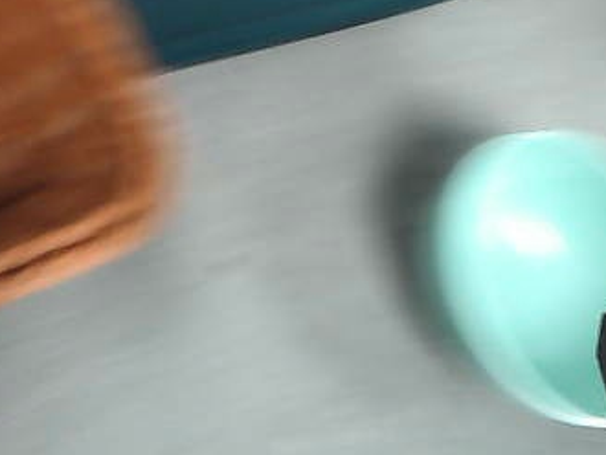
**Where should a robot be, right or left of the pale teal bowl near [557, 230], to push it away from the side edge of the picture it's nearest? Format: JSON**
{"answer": "right"}

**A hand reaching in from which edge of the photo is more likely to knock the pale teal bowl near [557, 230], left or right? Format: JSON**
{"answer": "right"}

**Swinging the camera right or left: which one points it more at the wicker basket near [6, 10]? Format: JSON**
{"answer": "left"}

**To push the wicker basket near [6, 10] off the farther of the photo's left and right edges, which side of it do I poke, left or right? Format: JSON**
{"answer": "left"}

